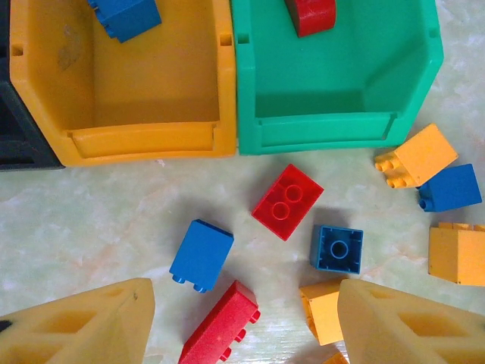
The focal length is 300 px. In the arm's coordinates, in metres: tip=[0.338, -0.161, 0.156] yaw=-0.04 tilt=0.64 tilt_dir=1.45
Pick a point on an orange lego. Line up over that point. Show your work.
Orange lego: pixel (326, 309)
Where the gripper would land: (235, 242)
Error right in the picture ≈ 0.063 m
Error up in the picture ≈ -0.043 m
Picture right, in the arm's axes = (cos(yaw), sin(yaw)) = (cos(-0.04), sin(-0.04)) = (0.999, -0.040)
Picture up, in the arm's axes = (-sin(yaw), cos(yaw)) = (0.040, 0.999)
Move = error right · picture right + error up · picture up = 0.063 · (0.999, -0.040) + (-0.043) · (0.040, 0.999) = (0.061, -0.045) m
Goal = tip + move = (0.338, -0.161) + (0.061, -0.045) = (0.399, -0.206) m
Distance to move = √(0.061² + (-0.045)²) = 0.076 m
Lined up before the move (within 0.02 m)? 0.076 ≥ 0.02, so no
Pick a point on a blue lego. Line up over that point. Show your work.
Blue lego: pixel (201, 255)
Where the gripper would land: (235, 242)
Error right in the picture ≈ -0.024 m
Error up in the picture ≈ -0.007 m
Picture right, in the arm's axes = (cos(yaw), sin(yaw)) = (cos(-0.04), sin(-0.04)) = (0.999, -0.040)
Picture up, in the arm's axes = (-sin(yaw), cos(yaw)) = (0.040, 0.999)
Move = error right · picture right + error up · picture up = -0.024 · (0.999, -0.040) + (-0.007) · (0.040, 0.999) = (-0.024, -0.006) m
Goal = tip + move = (0.338, -0.161) + (-0.024, -0.006) = (0.314, -0.167) m
Distance to move = √((-0.024)² + (-0.006)²) = 0.025 m
Lined up before the move (within 0.02 m)? 0.025 ≥ 0.02, so no
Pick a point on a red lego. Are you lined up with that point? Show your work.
Red lego: pixel (223, 328)
Where the gripper would land: (235, 242)
Error right in the picture ≈ -0.007 m
Error up in the picture ≈ -0.055 m
Picture right, in the arm's axes = (cos(yaw), sin(yaw)) = (cos(-0.04), sin(-0.04)) = (0.999, -0.040)
Picture up, in the arm's axes = (-sin(yaw), cos(yaw)) = (0.040, 0.999)
Move = error right · picture right + error up · picture up = -0.007 · (0.999, -0.040) + (-0.055) · (0.040, 0.999) = (-0.009, -0.055) m
Goal = tip + move = (0.338, -0.161) + (-0.009, -0.055) = (0.329, -0.216) m
Distance to move = √((-0.009)² + (-0.055)²) = 0.056 m
Lined up (within 0.02 m)? 0.056 ≥ 0.02, so no
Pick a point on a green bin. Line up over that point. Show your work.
Green bin: pixel (326, 129)
Where the gripper would land: (235, 242)
Error right in the picture ≈ 0.061 m
Error up in the picture ≈ 0.079 m
Picture right, in the arm's axes = (cos(yaw), sin(yaw)) = (cos(-0.04), sin(-0.04)) = (0.999, -0.040)
Picture up, in the arm's axes = (-sin(yaw), cos(yaw)) = (0.040, 0.999)
Move = error right · picture right + error up · picture up = 0.061 · (0.999, -0.040) + 0.079 · (0.040, 0.999) = (0.064, 0.076) m
Goal = tip + move = (0.338, -0.161) + (0.064, 0.076) = (0.402, -0.085) m
Distance to move = √(0.064² + 0.076²) = 0.099 m
Lined up before the move (within 0.02 m)? 0.099 ≥ 0.02, so no
